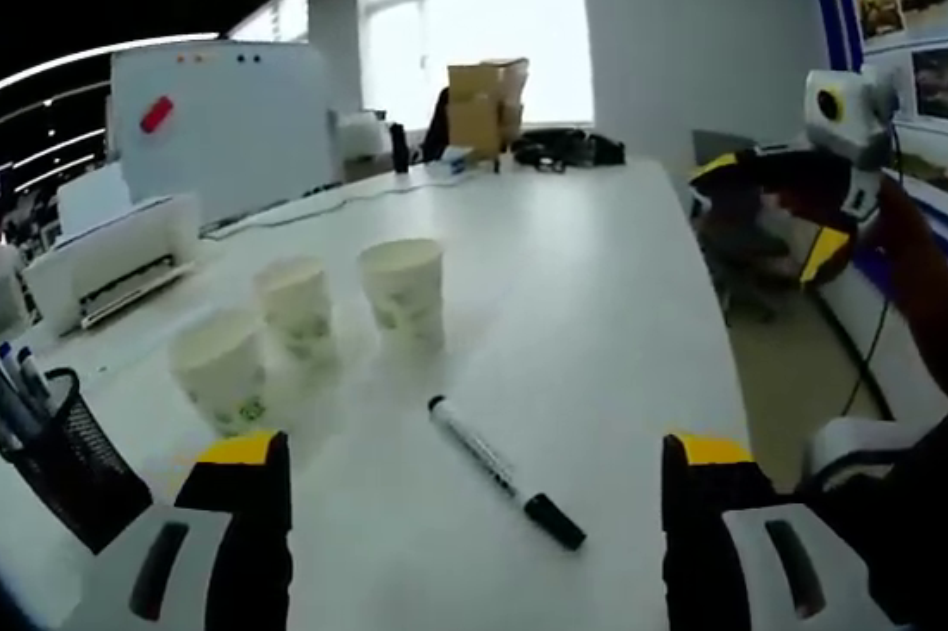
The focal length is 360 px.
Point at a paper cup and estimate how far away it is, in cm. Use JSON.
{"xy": [385, 273], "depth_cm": 25.7}
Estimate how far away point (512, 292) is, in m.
0.393
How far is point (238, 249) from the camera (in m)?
0.684
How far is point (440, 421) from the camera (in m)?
0.224
